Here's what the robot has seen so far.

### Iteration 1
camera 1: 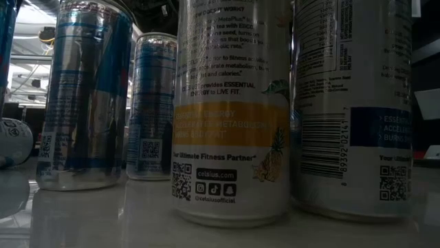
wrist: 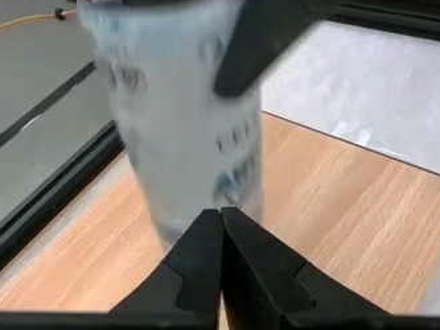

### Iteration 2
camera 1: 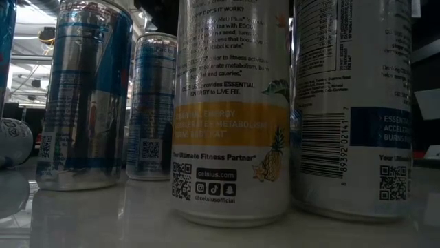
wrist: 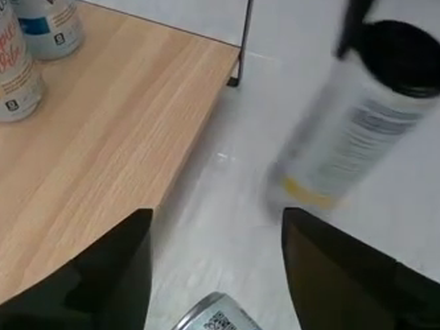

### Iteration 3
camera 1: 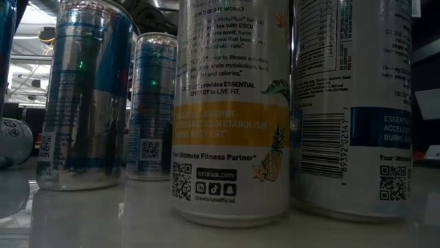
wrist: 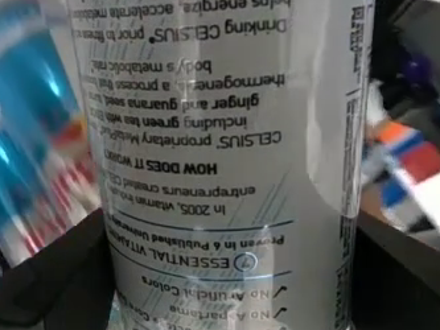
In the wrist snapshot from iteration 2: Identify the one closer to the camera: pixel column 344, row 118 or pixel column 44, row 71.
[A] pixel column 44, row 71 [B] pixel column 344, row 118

[B] pixel column 344, row 118

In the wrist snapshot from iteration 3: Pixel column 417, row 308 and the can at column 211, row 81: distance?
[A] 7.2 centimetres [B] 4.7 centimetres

[B] 4.7 centimetres

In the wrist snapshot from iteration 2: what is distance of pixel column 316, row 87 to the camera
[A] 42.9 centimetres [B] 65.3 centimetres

[A] 42.9 centimetres

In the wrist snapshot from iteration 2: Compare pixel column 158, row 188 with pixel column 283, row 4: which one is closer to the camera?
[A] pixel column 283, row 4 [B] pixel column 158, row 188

[B] pixel column 158, row 188

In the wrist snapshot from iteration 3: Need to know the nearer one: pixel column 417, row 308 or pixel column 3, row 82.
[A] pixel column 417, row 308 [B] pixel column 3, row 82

[A] pixel column 417, row 308

